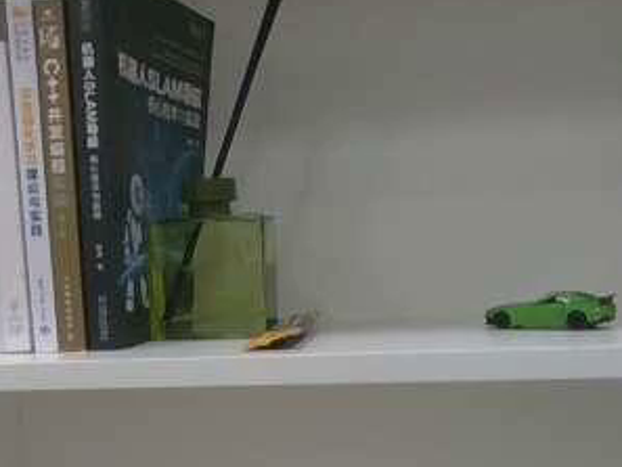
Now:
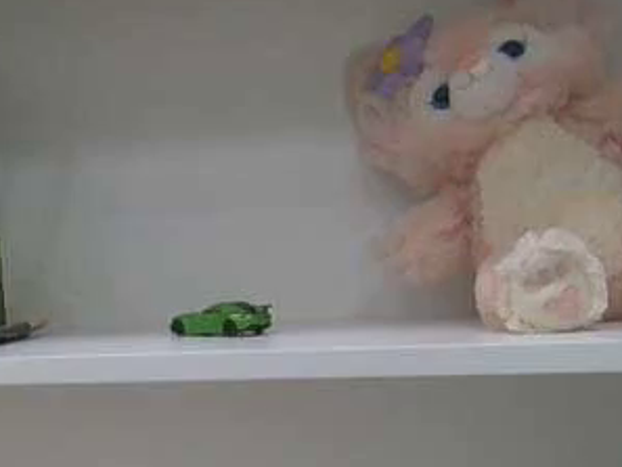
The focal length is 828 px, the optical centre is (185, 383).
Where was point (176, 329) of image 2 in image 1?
[496, 322]
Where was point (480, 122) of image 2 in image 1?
out of view
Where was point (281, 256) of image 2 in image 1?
[563, 243]
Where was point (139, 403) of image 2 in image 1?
[390, 404]
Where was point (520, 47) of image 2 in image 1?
out of view
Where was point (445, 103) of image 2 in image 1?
out of view
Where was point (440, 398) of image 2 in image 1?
out of view
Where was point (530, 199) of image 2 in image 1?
out of view
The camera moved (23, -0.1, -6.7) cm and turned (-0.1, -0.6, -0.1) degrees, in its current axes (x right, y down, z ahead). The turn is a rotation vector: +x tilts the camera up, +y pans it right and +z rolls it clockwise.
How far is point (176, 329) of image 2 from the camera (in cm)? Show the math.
Match in image 1: (496, 322)
Lens distortion: small
Corrected for the turn = (496, 322) rotated by (0.1, 0.6, 0.1) degrees = (506, 321)
Disparity in x = 506 - 176 = 330 px
Pixels from centre = 506 - 185 = 321 px
Depth = (focal length * move right - pixels from centre * move ahead) / disparity = (828 * 23 - 321 * (-6.7)) / 330 = (19044 - (-2150.7)) / 330 = 21194.7 / 330 = 64.2 cm
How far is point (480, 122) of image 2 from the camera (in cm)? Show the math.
Match in image 1: out of view, so can't triangulate
Depth: about 59.3 cm
